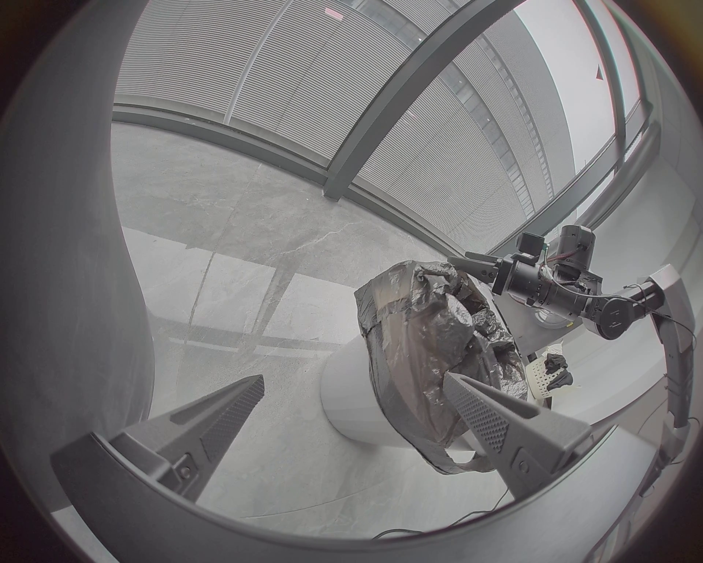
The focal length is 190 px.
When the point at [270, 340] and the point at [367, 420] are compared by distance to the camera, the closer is the point at [367, 420].
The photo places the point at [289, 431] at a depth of 22.4 cm.
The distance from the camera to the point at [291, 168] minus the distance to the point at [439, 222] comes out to -42.0 cm.
